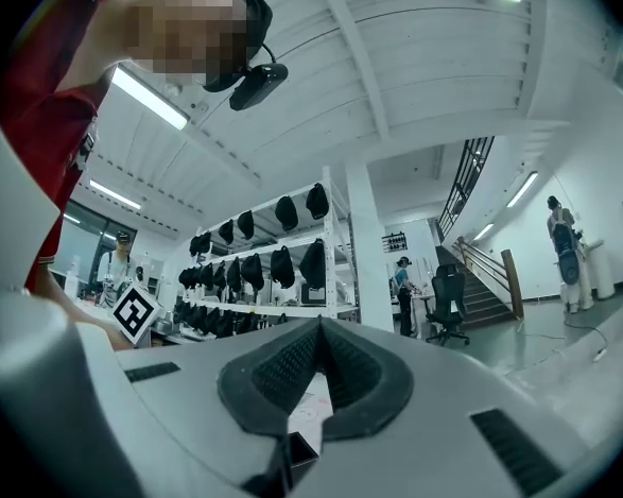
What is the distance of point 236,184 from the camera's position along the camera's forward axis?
2485 mm

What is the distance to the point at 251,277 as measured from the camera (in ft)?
3.51

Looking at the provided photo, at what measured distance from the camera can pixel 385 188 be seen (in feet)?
16.09

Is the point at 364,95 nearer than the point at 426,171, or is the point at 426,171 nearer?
the point at 364,95

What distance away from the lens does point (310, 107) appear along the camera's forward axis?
1358 mm

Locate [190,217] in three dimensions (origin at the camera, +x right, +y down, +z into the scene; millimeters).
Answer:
(-2802, -696, 3205)

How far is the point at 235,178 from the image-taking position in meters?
2.38

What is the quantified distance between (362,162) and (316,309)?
151.9 centimetres

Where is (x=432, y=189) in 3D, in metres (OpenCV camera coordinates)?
(4.260, -2.068, 4.559)

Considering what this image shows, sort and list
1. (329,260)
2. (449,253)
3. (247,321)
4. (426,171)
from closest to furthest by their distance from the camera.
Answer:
(329,260), (247,321), (426,171), (449,253)

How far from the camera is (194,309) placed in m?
1.44

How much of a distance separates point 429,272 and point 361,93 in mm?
3173

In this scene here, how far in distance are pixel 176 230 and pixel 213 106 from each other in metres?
4.07

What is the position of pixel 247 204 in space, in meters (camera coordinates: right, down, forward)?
(-1.259, -0.863, 2.983)

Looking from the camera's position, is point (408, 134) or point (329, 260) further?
point (408, 134)

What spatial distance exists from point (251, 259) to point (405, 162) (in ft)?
16.15

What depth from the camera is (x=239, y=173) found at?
2.07 m

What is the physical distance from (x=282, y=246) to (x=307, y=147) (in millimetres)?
1525

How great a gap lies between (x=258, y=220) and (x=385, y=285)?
1332 mm

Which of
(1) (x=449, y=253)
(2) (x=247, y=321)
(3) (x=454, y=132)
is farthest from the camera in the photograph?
(1) (x=449, y=253)

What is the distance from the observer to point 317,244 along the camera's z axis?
34.89 inches

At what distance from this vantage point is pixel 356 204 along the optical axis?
140.9 cm
